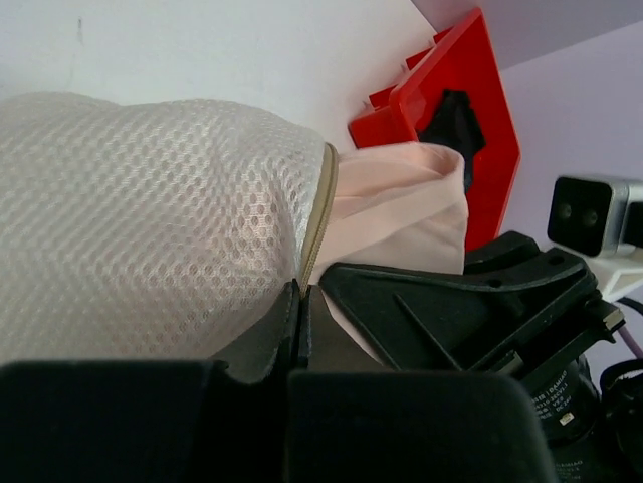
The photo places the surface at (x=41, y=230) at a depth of 14.7 cm.
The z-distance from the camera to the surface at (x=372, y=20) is 52.3 cm.
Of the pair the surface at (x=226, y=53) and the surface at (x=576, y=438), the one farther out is the surface at (x=226, y=53).
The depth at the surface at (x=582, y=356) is 21.2 cm.
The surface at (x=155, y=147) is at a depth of 15.8 cm.
